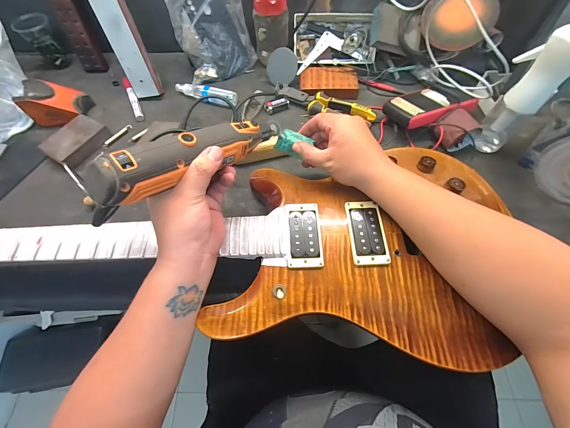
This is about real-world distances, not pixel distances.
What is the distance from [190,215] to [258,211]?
178 millimetres

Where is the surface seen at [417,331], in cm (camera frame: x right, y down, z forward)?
(15.8, 14.0, 31.1)

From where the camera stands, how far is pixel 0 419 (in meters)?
0.885

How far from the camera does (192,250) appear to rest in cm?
27.8

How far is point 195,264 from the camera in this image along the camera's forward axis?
28.4cm

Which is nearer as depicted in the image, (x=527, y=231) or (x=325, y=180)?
(x=527, y=231)

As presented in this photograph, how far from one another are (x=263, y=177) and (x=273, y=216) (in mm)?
75

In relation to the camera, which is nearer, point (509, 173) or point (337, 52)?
point (509, 173)

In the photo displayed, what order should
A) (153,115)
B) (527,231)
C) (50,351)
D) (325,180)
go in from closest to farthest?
(527,231), (325,180), (153,115), (50,351)

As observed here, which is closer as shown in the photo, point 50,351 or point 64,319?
point 64,319

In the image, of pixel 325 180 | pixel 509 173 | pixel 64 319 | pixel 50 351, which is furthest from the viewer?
pixel 50 351

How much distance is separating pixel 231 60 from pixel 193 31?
0.089m

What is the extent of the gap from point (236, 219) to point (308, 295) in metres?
0.139

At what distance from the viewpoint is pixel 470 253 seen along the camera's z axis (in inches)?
10.92

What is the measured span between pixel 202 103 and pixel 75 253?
1.229ft

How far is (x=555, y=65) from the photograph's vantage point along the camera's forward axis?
0.349 meters

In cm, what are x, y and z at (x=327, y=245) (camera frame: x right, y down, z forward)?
(5.7, 4.2, 34.9)

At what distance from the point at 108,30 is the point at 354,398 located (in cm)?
74.3

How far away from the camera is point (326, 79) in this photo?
553 millimetres

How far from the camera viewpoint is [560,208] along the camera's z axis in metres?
0.424

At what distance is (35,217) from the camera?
0.440 meters

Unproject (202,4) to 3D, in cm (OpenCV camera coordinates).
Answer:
(-16.3, -41.3, 51.6)

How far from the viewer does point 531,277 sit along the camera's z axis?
0.800 feet
